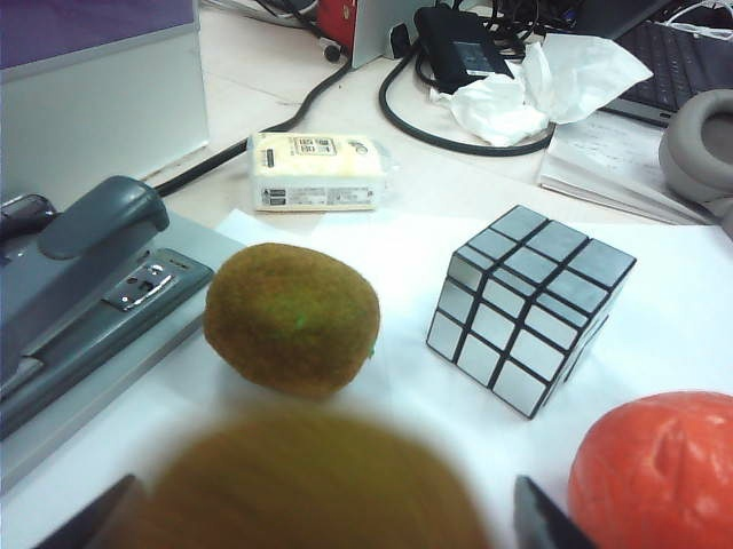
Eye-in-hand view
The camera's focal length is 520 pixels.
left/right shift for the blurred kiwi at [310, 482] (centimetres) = left 1.5
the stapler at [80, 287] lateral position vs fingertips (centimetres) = left 10.2
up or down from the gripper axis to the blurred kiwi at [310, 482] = down
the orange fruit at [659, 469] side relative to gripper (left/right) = right
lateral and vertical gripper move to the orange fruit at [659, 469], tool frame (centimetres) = right 8.4 / down 3.3
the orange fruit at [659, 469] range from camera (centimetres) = 13.8
